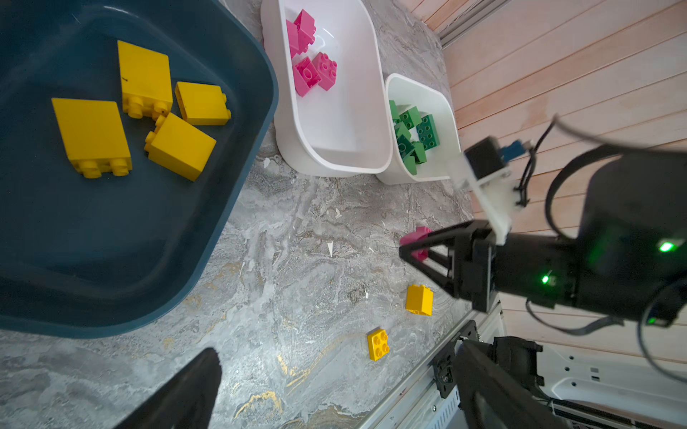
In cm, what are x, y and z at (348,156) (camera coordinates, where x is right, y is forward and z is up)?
(1.8, 36.9, 9.3)

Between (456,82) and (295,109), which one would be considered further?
(456,82)

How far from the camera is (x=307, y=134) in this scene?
32.7 centimetres

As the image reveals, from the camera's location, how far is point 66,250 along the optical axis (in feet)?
0.56

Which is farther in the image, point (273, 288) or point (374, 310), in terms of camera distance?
point (374, 310)

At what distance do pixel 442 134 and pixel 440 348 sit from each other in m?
0.42

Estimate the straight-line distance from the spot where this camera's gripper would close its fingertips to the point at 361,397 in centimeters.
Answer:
29.6

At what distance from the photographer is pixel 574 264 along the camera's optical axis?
0.19 metres

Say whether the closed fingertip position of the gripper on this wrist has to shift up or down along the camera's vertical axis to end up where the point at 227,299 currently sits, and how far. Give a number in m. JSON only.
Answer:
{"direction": "down", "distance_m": 0.021}

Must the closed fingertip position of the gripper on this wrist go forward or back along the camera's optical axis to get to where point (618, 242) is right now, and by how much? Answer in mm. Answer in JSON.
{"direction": "forward", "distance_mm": 49}

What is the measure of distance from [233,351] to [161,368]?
58 millimetres

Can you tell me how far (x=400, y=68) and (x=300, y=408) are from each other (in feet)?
1.98

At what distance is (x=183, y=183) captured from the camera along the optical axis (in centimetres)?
22.2

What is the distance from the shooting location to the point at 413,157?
0.44m

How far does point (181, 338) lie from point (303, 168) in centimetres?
19.6

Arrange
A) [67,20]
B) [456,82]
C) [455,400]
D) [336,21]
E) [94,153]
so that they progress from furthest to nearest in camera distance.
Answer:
1. [456,82]
2. [455,400]
3. [336,21]
4. [67,20]
5. [94,153]

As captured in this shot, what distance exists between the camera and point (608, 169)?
158 mm

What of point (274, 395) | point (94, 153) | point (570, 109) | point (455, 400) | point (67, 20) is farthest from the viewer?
point (570, 109)

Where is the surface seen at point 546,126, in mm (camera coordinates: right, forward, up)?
(536, 613, 226)

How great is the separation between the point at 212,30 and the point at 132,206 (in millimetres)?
161

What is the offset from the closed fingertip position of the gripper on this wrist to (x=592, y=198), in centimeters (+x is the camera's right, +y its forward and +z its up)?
(16.5, 6.0, 6.4)

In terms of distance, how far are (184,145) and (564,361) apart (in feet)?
1.87

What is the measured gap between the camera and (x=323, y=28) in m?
0.37

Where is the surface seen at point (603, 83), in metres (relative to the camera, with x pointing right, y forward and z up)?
(0.597, 0.537, 0.288)

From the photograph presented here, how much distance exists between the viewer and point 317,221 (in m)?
0.32

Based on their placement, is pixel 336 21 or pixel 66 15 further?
pixel 336 21

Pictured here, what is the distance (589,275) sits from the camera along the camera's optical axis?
7.14 inches
